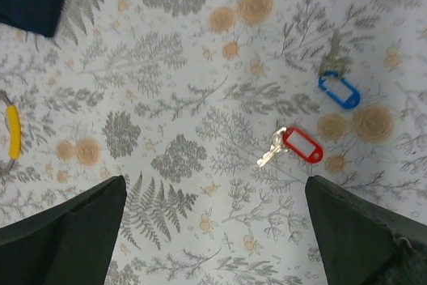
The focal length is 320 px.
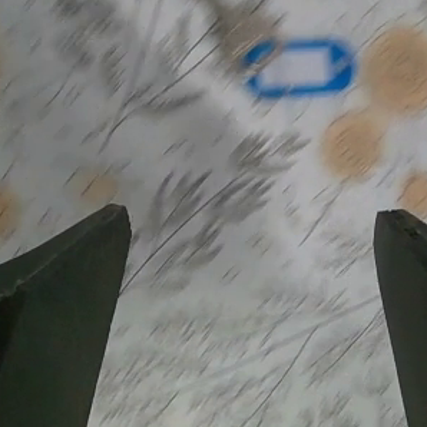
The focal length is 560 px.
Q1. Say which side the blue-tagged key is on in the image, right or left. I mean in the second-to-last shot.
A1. right

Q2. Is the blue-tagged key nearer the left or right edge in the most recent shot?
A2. right

